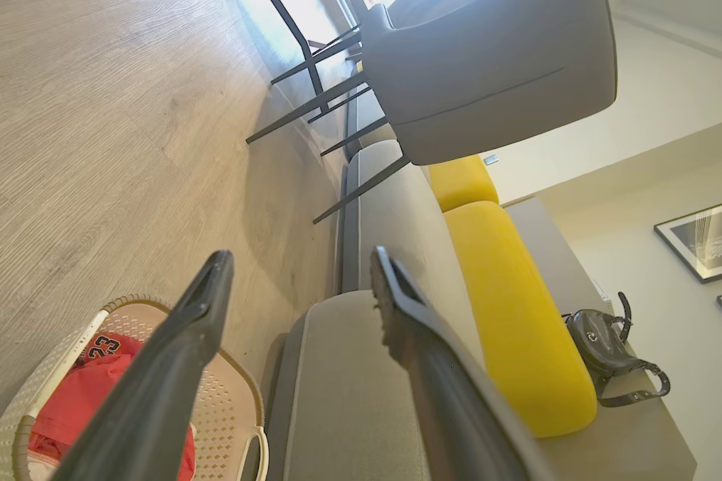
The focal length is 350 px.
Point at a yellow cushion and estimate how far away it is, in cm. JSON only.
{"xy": [535, 366], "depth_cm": 124.2}
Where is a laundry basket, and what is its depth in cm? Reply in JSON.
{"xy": [228, 419], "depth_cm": 50.4}
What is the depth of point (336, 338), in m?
0.690
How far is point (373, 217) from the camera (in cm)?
134.8
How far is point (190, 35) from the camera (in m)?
1.036
